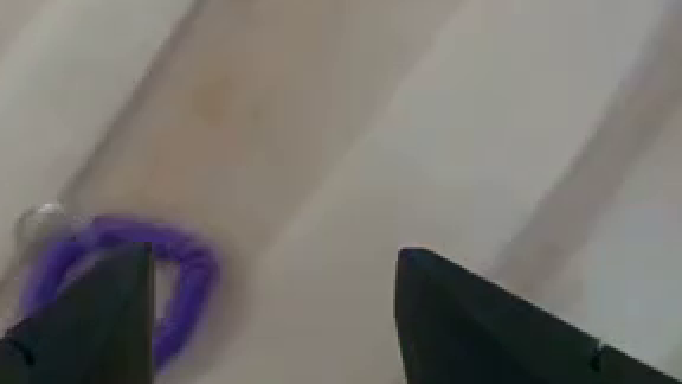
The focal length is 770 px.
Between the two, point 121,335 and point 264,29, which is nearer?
point 121,335

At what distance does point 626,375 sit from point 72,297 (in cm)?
5.6

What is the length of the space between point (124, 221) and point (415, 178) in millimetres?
75

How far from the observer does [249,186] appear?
0.641 feet

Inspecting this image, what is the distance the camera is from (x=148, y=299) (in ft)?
0.301

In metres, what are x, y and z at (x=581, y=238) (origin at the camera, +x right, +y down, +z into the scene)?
(0.056, 0.011, 0.196)

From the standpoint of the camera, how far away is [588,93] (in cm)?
19.6

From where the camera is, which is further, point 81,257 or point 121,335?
point 81,257

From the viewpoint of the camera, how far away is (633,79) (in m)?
0.196

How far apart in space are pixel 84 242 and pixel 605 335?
129mm

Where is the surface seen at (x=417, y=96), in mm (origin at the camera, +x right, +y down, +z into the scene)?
(18, -24, 196)

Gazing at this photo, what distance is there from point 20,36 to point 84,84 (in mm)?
23

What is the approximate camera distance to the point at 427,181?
0.196 metres

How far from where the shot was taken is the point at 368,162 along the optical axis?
19.6cm

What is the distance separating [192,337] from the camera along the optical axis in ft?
0.638

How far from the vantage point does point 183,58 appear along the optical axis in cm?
19.5

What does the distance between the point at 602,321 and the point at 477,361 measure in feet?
0.395

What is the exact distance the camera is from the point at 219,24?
0.642 ft

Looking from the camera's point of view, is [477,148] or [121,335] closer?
[121,335]

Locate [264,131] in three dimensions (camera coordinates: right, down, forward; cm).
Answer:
(-2.0, -1.6, 19.5)

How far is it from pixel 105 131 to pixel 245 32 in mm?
45
